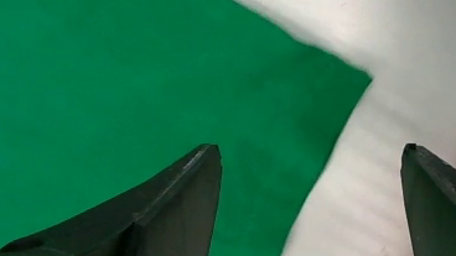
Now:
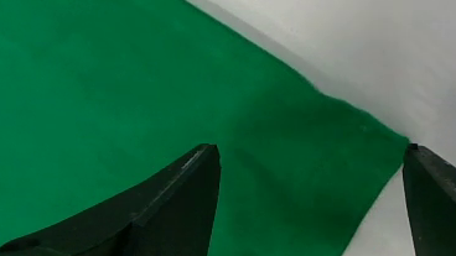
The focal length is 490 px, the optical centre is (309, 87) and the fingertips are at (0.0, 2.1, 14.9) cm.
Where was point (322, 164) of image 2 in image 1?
[303, 97]
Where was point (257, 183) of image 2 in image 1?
[253, 116]
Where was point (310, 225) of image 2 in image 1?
[297, 148]
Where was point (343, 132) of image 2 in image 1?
[317, 70]
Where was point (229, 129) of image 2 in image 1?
[230, 73]
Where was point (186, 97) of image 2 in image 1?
[194, 50]
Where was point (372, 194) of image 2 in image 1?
[343, 118]
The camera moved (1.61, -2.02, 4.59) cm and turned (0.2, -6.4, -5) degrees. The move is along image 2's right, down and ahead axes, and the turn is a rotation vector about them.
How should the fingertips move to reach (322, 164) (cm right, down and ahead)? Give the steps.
In image 1: (303, 97)
Lens distortion: small
With the camera's turn undone = (303, 97) rotated by (-0.2, 6.4, 5) degrees = (357, 101)
Parallax in y = 101 - 164 = -63 px
Pixels from centre = 101 - 87 = 14 px
Depth = (focal length * move down - pixels from centre * move ahead) / parallax = (490 * (-2.02) - 14 * 4.59) / (-63) = (-989.8 - 64.26) / (-63) = -1054.06 / (-63) = 16.7 cm
Right of the camera = (x - centre x) * depth / focal length = (322 - 309) * 16.7 / 490 = 0.4 cm
Down from the camera = (y - centre y) * depth / focal length = (164 - 87) * 16.7 / 490 = 2.6 cm
Offset = (right, down, depth) - fingertips = (0.4, 2.6, 16.7) - (0.0, 2.1, 14.9) = (0.4, 0.5, 1.8) cm
Between the fingers? maybe
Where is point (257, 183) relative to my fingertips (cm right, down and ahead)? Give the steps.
In image 1: (253, 116)
Lens distortion: small
With the camera's turn undone = (253, 116) rotated by (-0.2, 6.4, 5) degrees = (306, 115)
Parallax in y = 115 - 183 = -68 px
Pixels from centre = 115 - 87 = 28 px
Depth = (focal length * move down - pixels from centre * move ahead) / parallax = (490 * (-2.02) - 28 * 4.59) / (-68) = (-989.8 - 128.52) / (-68) = -1118.32 / (-68) = 16.4 cm
Right of the camera = (x - centre x) * depth / focal length = (257 - 309) * 16.4 / 490 = -1.7 cm
Down from the camera = (y - centre y) * depth / focal length = (183 - 87) * 16.4 / 490 = 3.2 cm
Offset = (right, down, depth) - fingertips = (-1.7, 3.2, 16.4) - (0.0, 2.1, 14.9) = (-1.7, 1.1, 1.5) cm
Between the fingers? no
